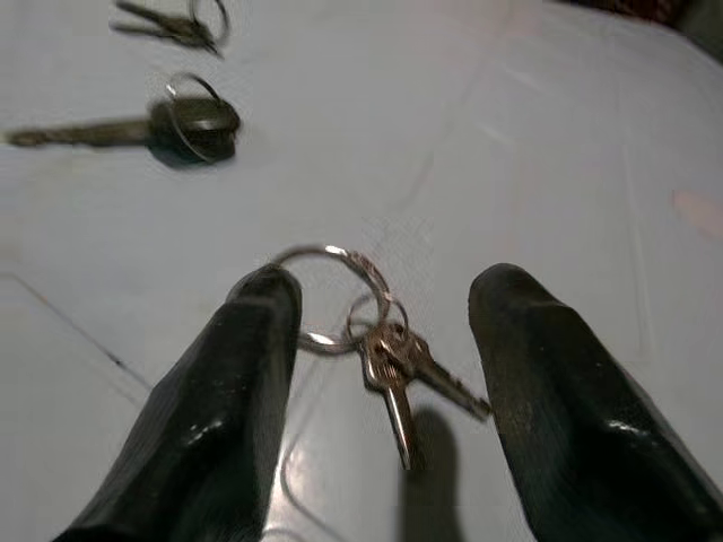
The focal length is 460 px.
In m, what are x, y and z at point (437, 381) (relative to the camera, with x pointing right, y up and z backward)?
(0.023, -0.035, -0.138)

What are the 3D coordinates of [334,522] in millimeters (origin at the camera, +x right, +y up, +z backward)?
(-6, -59, -105)

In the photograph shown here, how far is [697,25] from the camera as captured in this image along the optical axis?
731 mm

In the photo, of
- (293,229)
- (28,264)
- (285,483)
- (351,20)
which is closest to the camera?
(285,483)

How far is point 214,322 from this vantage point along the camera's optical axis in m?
0.077

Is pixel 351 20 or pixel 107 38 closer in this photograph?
pixel 107 38

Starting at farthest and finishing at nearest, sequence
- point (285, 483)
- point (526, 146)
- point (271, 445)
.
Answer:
point (526, 146), point (285, 483), point (271, 445)

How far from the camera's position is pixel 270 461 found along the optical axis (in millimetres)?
77

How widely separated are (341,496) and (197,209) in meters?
0.104

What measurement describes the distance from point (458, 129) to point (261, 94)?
109 mm

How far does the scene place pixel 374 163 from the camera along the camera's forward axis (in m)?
0.210

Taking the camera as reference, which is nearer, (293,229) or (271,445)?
(271,445)

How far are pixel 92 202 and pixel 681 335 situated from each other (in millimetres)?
231

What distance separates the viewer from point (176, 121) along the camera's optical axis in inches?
6.54

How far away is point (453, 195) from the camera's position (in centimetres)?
21.2

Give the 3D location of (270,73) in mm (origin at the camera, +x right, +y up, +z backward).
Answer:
(-46, 99, -237)

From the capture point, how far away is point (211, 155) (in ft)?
0.574

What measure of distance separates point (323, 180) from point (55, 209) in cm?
9.5

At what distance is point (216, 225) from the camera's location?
0.157m

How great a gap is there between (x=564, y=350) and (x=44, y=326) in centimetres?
12.2

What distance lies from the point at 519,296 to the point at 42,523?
102mm

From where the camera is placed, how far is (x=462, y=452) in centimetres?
12.7
